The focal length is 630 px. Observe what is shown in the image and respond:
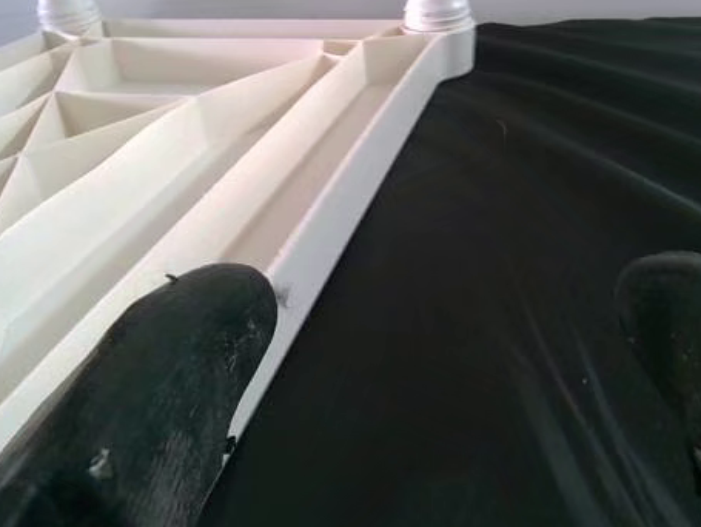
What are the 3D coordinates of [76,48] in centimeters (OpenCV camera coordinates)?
(-21.3, -16.8, 48.8)

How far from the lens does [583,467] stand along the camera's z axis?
19.0 cm

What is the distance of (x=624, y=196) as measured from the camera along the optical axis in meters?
0.30

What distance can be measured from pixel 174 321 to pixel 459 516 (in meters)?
0.14

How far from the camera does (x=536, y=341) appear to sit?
234 mm

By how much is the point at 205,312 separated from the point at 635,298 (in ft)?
0.21

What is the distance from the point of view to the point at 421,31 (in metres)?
0.41

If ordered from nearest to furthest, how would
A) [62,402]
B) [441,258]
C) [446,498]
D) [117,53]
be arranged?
1. [62,402]
2. [446,498]
3. [441,258]
4. [117,53]

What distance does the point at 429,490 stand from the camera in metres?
0.19

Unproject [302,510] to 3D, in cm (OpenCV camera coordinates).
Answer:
(-1.3, 7.2, 18.7)

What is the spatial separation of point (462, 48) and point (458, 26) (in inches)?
0.59

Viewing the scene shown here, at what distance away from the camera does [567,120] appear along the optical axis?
14.88 inches

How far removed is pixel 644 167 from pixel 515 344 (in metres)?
0.16

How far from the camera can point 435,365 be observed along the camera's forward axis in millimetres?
229

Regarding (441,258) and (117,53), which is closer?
(441,258)

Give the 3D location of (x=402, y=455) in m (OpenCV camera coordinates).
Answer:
(0.017, 0.061, 0.201)

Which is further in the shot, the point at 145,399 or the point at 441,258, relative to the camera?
the point at 441,258

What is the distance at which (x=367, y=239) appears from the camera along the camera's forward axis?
11.50 inches

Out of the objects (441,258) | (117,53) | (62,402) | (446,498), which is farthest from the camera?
(117,53)

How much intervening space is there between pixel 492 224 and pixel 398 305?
0.07m

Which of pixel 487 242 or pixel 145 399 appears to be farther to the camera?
pixel 487 242

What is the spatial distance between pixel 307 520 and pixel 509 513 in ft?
0.19

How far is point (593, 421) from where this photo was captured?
0.662 ft
